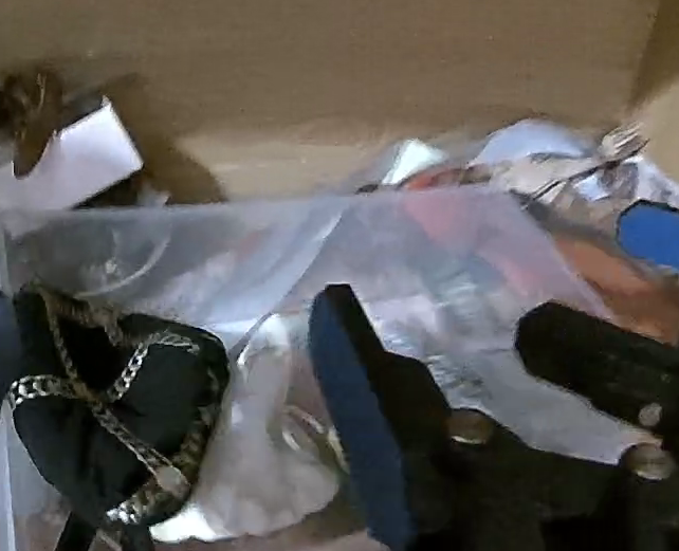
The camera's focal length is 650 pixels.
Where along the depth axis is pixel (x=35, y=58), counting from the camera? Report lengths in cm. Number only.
29.7

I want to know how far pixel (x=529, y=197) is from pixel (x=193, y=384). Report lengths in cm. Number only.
37.5

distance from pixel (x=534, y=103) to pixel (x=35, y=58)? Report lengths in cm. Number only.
35.8

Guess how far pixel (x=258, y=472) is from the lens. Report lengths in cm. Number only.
22.1

